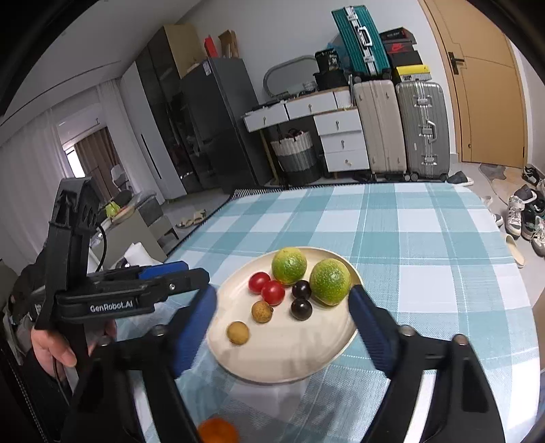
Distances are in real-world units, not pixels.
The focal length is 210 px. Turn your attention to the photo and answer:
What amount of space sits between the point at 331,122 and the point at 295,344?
1692 millimetres

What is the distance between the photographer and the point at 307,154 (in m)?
1.805

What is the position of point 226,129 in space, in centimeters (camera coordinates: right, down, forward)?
(-57.1, -108.3, 189.4)

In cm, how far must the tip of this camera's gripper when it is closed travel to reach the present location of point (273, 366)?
13.8

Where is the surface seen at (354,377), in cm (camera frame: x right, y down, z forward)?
(7.5, 14.7, 17.1)

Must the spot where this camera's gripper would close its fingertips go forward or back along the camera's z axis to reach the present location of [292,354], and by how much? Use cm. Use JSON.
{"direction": "forward", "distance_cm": 8.6}

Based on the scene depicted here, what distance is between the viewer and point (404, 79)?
105.0 centimetres

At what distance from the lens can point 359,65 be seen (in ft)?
3.681

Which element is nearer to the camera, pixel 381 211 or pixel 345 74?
pixel 381 211

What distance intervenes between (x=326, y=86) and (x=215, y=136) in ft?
4.169

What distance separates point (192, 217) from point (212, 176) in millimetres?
700

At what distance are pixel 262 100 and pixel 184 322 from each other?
8.267 ft

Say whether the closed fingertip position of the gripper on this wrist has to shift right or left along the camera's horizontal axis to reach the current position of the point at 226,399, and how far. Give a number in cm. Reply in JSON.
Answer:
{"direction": "left", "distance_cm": 6.6}

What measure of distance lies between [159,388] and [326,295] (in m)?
0.211

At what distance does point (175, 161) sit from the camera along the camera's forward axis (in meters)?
2.700

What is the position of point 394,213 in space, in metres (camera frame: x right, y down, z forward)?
(0.228, -0.044, 0.379)

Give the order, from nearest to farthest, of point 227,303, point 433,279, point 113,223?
1. point 433,279
2. point 227,303
3. point 113,223

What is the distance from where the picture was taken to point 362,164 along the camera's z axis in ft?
5.290

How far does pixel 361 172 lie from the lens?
1688mm

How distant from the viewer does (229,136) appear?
1932 millimetres

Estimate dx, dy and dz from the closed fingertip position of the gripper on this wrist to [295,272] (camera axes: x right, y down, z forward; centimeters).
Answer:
(1.7, 1.4, 15.6)

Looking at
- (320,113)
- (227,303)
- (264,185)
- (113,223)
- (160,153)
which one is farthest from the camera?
(160,153)

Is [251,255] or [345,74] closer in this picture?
[251,255]

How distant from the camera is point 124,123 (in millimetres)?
2466

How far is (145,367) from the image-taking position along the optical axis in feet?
0.185

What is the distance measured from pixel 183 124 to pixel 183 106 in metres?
0.267

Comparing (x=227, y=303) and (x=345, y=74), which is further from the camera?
(x=345, y=74)
